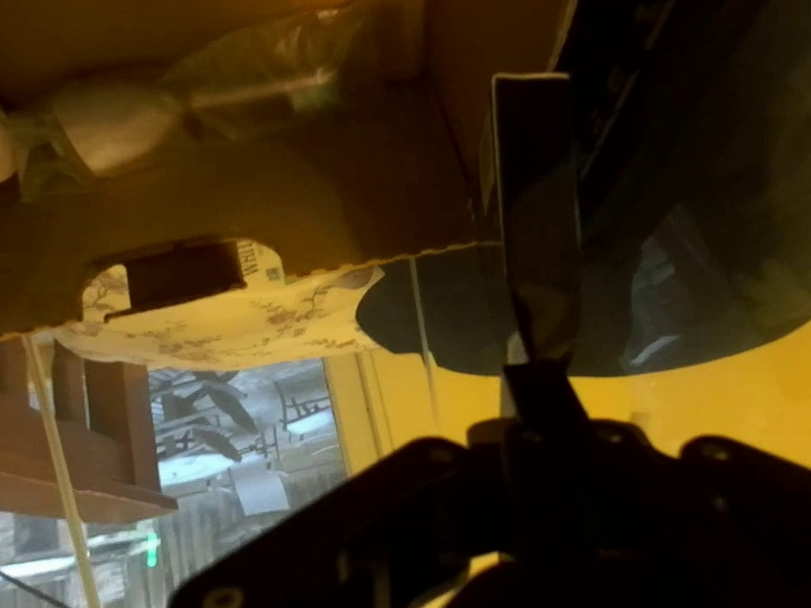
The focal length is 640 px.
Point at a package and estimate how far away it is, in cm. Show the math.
Location: (538, 211)
Endpoints: (530, 75), (547, 359)
Size in the image = √((547 - 530)² + (359 - 75)²) = 285 px
Actual size ≈ 7.3 cm
Distance = focal length × actual size / size in the image = 640 × 7.3 / 285 = 16.4 cm
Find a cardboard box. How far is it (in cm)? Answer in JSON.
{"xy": [375, 185], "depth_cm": 30.9}
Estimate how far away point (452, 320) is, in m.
0.38
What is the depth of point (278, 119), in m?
0.31
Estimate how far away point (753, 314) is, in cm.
24.9
